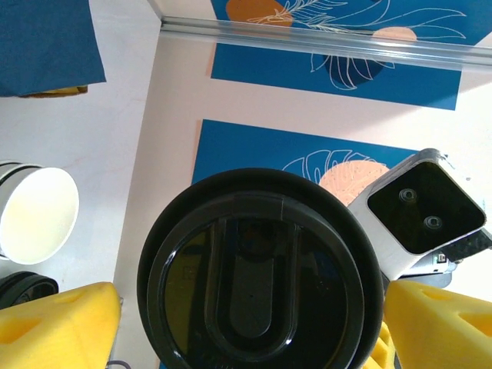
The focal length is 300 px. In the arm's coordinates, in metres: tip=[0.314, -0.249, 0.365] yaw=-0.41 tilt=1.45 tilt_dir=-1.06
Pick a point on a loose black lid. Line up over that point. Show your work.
Loose black lid: at (257, 277)
Going straight down, the gripper lands at: (251, 296)
Offset right in the image ≈ 0.006 m
Offset up in the image ≈ 0.005 m
Image right, in the arm's axes = (cos(yaw), sin(yaw)) = (cos(-0.41), sin(-0.41)) = (0.917, -0.399)
Image up, in the arm's axes = (-sin(yaw), cos(yaw)) = (0.399, 0.917)
Move = offset right × image right + offset up × image up = 0.006 × (0.917, -0.399) + 0.005 × (0.399, 0.917) = (0.007, 0.002) m
Goal = tip + move = (0.314, -0.249) + (0.007, 0.002) = (0.321, -0.247) m
Length of the move = √(0.007² + 0.002²) = 0.007 m
Lined up already (within 0.02 m)? 0.007 < 0.02, so yes
